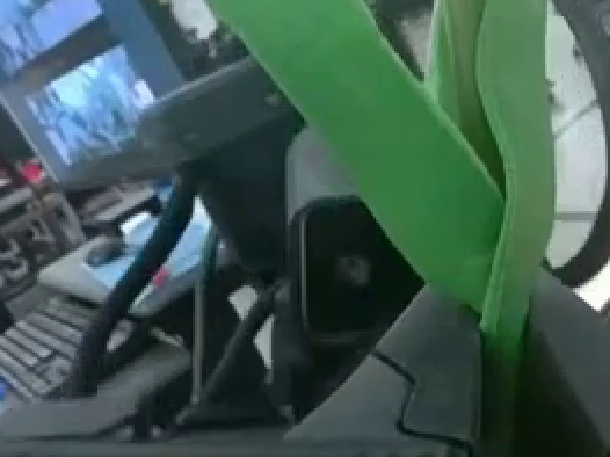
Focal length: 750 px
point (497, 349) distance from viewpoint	8.9 centimetres
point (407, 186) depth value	9.2 centimetres
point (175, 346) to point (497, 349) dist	100.0 centimetres
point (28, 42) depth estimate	112.4 centimetres
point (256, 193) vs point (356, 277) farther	Point (256, 193)
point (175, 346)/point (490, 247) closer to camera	Point (490, 247)
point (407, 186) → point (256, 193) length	16.2 centimetres
